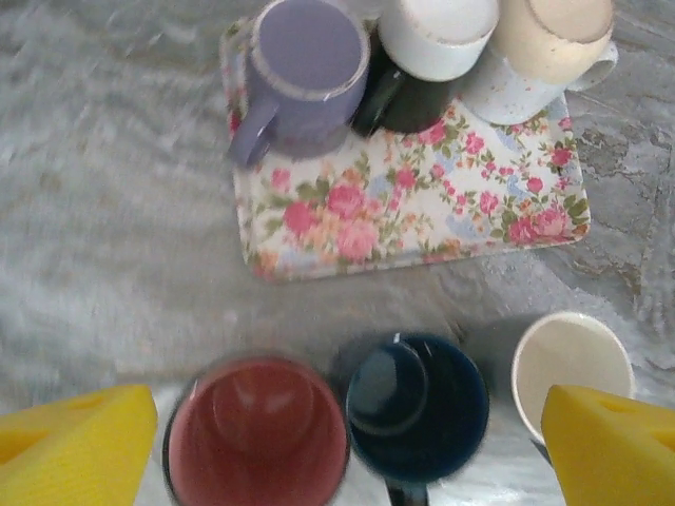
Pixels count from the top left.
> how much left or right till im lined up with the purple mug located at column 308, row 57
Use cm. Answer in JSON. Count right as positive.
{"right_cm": -2.5}
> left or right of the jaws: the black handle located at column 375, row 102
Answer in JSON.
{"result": "right"}
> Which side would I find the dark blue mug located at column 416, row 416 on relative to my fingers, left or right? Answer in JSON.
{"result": "right"}
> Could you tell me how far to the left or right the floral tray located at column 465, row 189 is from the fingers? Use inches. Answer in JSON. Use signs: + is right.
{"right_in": 4.0}
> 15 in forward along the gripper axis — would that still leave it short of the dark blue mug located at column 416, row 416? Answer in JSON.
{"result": false}
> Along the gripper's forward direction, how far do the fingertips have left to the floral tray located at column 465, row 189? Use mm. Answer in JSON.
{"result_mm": 277}
